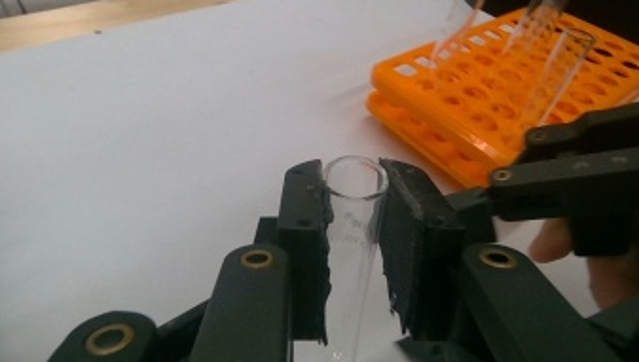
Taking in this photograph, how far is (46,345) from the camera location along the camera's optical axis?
179 millimetres

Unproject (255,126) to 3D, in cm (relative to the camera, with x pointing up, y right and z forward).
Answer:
(4.0, -4.7, 30.2)

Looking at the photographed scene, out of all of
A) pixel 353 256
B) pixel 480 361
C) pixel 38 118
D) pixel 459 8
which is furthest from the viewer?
pixel 38 118

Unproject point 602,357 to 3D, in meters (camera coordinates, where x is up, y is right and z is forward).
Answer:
(-0.022, 0.036, 0.052)

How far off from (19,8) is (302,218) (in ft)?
5.246

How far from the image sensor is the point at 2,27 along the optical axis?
38.0 cm

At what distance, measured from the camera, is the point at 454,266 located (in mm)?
80

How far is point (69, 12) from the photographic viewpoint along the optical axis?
416mm

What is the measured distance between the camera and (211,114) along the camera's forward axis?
0.999ft

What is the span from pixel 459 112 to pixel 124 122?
227 millimetres

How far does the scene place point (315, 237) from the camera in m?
0.081

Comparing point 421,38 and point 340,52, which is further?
point 421,38

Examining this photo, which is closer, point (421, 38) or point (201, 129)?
point (201, 129)

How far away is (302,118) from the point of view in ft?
1.034

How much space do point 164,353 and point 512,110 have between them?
269mm

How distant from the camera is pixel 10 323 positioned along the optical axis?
18.3 cm

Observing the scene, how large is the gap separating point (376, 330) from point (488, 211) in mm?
95
